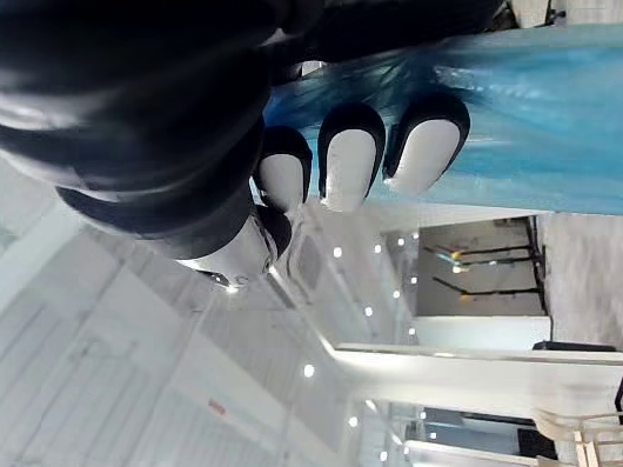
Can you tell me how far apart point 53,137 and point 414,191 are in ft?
0.34

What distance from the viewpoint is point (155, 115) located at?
0.05m

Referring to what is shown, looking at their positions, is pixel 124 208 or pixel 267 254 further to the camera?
pixel 267 254

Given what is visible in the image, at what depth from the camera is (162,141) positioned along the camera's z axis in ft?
0.17

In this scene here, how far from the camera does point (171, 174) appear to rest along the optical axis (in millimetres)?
58

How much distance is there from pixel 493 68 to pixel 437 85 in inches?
0.55

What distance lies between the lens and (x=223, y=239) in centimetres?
9.3

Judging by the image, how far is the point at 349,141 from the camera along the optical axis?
0.10m

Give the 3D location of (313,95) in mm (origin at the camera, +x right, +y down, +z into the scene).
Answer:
(0, -42, 107)

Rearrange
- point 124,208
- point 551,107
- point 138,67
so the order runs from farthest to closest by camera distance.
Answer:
point 551,107 → point 124,208 → point 138,67

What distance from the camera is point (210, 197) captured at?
7.3 cm

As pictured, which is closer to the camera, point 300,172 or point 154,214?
point 154,214

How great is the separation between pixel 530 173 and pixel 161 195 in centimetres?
11.3

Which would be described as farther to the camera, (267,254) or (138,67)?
(267,254)

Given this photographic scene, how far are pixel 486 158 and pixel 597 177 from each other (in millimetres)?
32

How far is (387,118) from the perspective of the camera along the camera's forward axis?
11.0cm

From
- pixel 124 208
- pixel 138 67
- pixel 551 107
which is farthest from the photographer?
pixel 551 107

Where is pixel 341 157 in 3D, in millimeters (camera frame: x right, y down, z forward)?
(9, -24, 110)

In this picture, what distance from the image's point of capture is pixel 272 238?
0.398 ft

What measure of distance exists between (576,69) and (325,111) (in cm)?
6.4

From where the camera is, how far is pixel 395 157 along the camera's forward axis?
0.12 metres

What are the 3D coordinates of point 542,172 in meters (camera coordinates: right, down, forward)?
(0.073, -0.020, 0.116)
